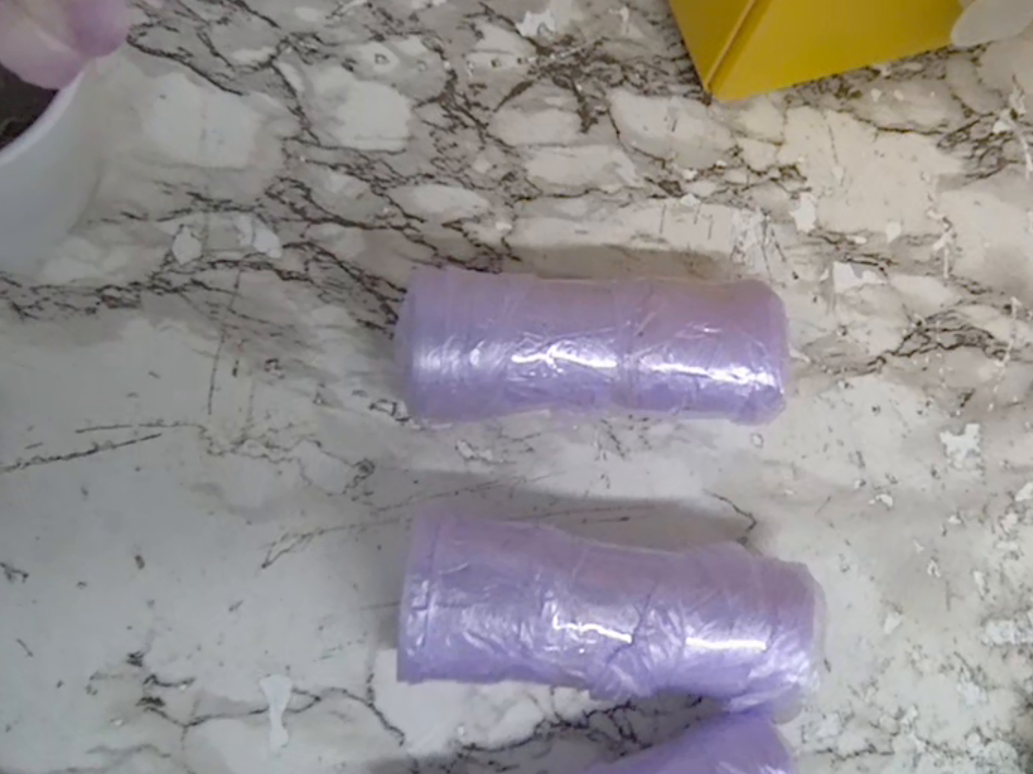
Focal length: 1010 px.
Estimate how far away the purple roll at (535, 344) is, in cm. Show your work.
Real span ≈ 10.0 cm
Opposite edges: (398, 344), (788, 346)
Span in pixels = √((788 - 398)² + (346 - 344)²) = 390 px
Depth = focal length × real span / span in pixels = 1010 × 10.0 / 390 = 25.9 cm
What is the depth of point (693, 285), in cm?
27.1
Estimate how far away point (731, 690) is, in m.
0.240
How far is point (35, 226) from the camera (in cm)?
23.6
